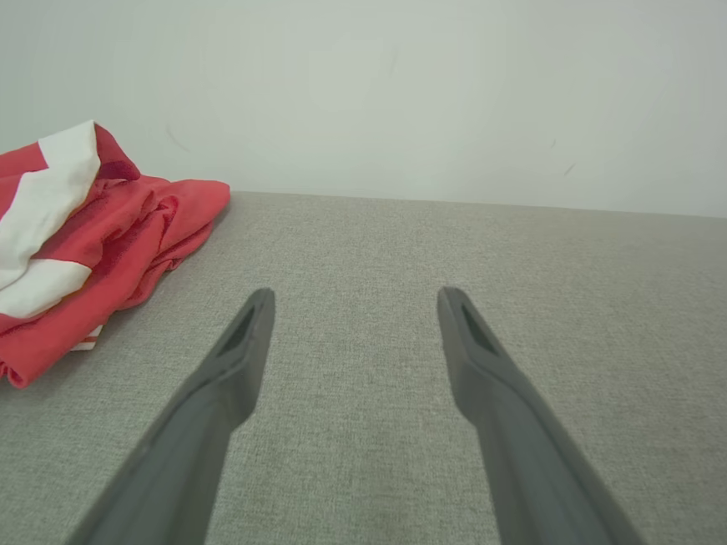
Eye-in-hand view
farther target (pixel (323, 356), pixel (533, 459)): pixel (323, 356)
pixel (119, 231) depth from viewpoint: 0.260 meters
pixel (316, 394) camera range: 0.217 meters
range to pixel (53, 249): 0.223 meters
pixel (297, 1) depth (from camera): 0.520 meters
